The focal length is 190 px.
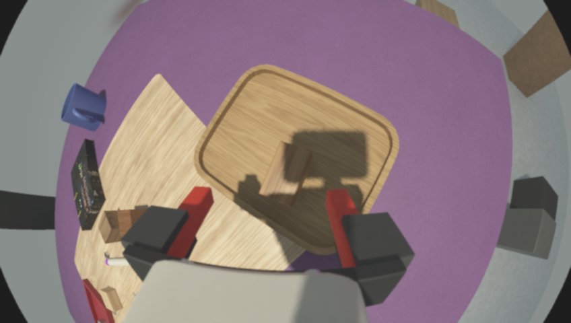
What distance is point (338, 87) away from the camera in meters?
0.19

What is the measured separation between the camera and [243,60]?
0.22 m

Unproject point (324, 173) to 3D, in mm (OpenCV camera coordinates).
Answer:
(36, 12, 174)

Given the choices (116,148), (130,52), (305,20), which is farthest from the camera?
(130,52)

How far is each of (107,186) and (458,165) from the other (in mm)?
527

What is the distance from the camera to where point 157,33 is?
278 millimetres

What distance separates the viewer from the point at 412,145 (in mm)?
167

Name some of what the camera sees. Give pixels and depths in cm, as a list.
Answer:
- block [110,227]: 17.8 cm
- marker [116,262]: 19.2 cm
- tray [307,123]: 18.5 cm
- box [87,186]: 21.3 cm
- cube [128,219]: 17.0 cm
- mug [85,106]: 21.7 cm

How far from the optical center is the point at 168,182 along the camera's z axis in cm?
20.6

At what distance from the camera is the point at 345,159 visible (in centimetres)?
17.3

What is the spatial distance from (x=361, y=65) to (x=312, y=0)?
15.2 cm

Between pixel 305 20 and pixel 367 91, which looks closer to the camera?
pixel 367 91

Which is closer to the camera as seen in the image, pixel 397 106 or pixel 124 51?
pixel 397 106

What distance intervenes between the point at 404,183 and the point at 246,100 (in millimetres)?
189

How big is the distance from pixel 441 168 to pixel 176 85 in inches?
14.14

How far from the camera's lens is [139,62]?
269mm

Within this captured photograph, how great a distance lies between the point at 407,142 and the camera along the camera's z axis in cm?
16.8

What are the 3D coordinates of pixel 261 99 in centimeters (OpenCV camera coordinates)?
(-2.6, -6.7, 19.7)
